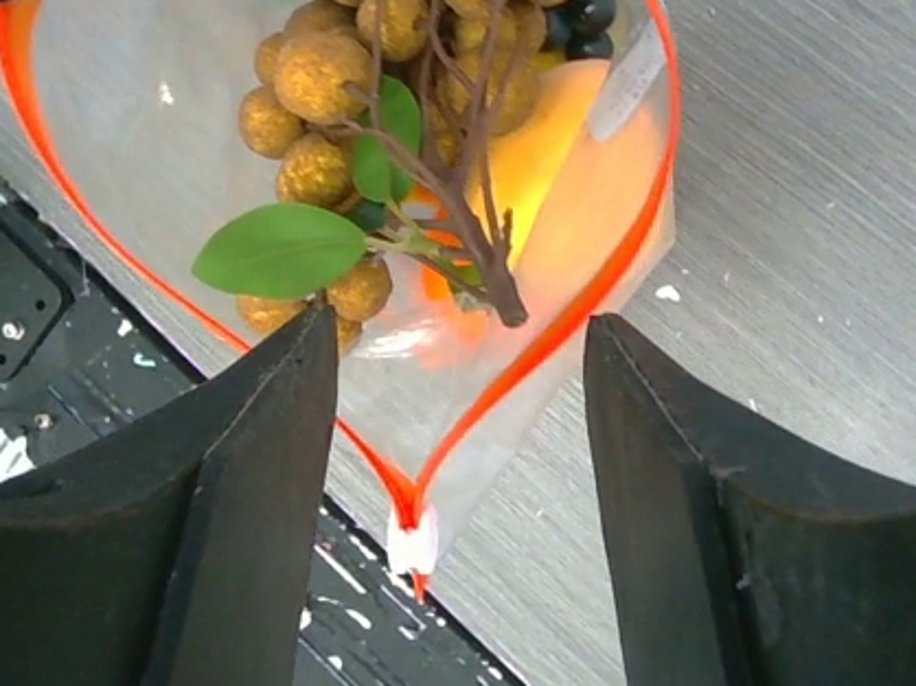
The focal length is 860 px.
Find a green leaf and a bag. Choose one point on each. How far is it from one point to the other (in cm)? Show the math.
Green leaf: pixel (285, 248), depth: about 21.9 cm
Bag: pixel (128, 115), depth: about 46.5 cm
Gap across the image: about 15.3 cm
Depth gap = 46.5 - 21.9 = 24.6 cm
Total distance = sqrt(gap across the image^2 + depth gap^2) = sqrt(15.3^2 + 24.6^2) = 29.0 cm
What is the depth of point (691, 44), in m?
0.398
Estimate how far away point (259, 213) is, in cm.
21.7
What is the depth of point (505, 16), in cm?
24.0
